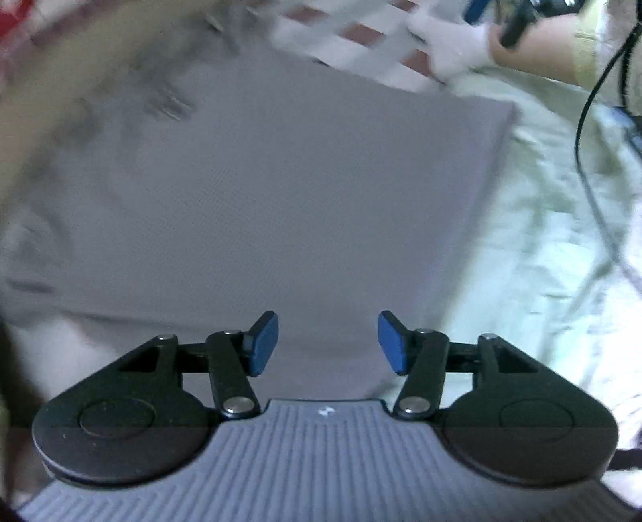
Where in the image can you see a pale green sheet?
[533,256]

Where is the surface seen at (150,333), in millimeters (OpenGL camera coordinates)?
(-230, -88, -337)

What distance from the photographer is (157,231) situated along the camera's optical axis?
37.1cm

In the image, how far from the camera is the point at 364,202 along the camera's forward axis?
39.1cm

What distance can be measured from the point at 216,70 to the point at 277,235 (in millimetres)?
282

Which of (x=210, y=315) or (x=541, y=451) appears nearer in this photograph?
(x=541, y=451)

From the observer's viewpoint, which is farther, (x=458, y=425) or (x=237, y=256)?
(x=237, y=256)

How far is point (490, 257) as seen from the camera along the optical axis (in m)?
0.378

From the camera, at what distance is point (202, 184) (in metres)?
0.388

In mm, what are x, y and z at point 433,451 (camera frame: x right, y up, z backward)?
(21, -37, -48)

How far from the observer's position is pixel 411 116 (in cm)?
39.6

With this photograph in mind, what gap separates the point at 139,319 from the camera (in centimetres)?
33.9

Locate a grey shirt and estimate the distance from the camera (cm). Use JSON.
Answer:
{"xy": [289, 193], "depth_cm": 39.1}

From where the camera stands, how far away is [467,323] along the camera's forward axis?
1.172 ft

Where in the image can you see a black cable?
[578, 137]

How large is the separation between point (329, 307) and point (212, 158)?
265mm

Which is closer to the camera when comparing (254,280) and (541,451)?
(541,451)

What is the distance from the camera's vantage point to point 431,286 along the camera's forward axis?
1.214 feet

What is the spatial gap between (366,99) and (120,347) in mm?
497

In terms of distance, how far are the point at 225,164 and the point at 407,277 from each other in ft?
0.959
